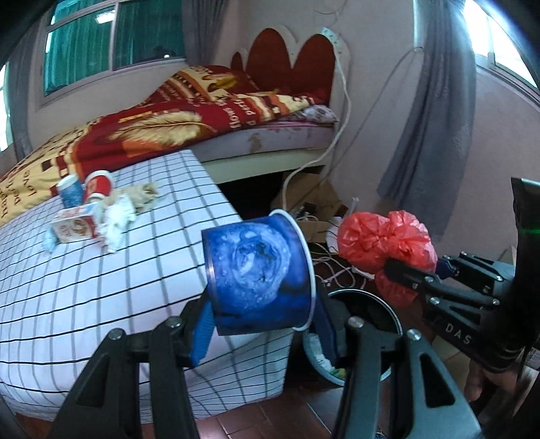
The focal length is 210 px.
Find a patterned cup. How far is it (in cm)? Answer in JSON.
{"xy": [259, 265], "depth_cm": 9.8}
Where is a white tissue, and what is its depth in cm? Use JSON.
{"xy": [118, 214], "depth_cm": 24.7}
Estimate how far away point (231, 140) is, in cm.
65.4
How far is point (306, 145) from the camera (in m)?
0.83
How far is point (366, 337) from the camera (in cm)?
6.1
